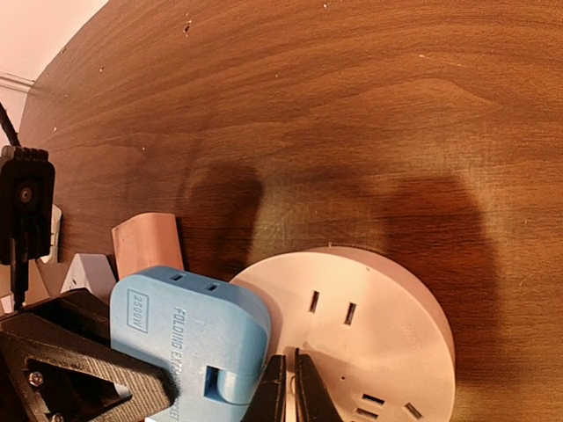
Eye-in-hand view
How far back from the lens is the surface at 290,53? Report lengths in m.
Depth: 0.139 meters.
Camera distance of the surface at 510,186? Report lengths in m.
0.089 meters or so.
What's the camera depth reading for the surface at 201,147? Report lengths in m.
The surface at 201,147 sits about 0.163 meters away.
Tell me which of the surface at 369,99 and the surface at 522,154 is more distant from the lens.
The farther one is the surface at 369,99.
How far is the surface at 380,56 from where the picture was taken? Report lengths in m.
It's about 0.117 meters away.
